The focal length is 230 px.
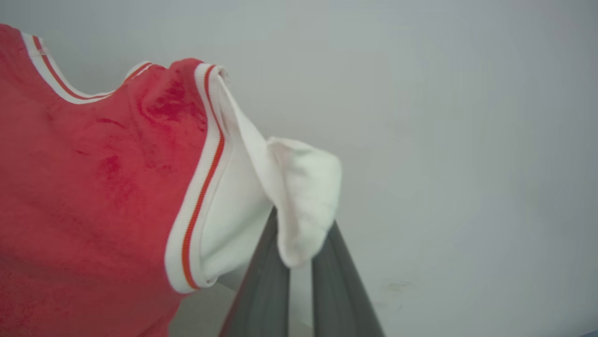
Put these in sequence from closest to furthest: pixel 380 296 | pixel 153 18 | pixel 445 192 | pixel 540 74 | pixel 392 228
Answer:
1. pixel 540 74
2. pixel 153 18
3. pixel 445 192
4. pixel 392 228
5. pixel 380 296

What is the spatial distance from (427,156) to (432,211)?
12.2cm

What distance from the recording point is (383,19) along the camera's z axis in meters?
0.281

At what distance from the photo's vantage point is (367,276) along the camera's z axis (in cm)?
53.8

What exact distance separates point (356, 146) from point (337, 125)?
5.0 cm

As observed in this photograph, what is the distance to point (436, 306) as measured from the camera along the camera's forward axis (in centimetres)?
49.6

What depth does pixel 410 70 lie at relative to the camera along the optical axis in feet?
0.982

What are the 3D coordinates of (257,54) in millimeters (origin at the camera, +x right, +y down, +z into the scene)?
(-61, -164, 333)

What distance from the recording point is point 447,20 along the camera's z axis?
0.264 metres

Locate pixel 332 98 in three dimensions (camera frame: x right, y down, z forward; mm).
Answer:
(51, -104, 349)

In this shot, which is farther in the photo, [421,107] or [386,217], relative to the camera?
[386,217]

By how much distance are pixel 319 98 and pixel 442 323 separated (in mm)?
562

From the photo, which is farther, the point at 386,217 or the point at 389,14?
the point at 386,217

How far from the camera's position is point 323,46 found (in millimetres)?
313

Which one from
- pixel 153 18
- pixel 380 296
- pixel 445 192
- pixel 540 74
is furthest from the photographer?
pixel 380 296

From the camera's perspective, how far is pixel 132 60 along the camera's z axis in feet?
1.171

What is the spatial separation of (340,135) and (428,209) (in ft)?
0.748

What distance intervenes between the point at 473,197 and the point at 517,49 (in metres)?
0.252

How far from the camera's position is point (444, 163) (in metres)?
0.383

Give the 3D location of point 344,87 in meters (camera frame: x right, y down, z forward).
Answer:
(0.067, -0.117, 0.337)

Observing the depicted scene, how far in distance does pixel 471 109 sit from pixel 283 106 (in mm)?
265

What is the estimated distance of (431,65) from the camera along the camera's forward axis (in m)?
0.288
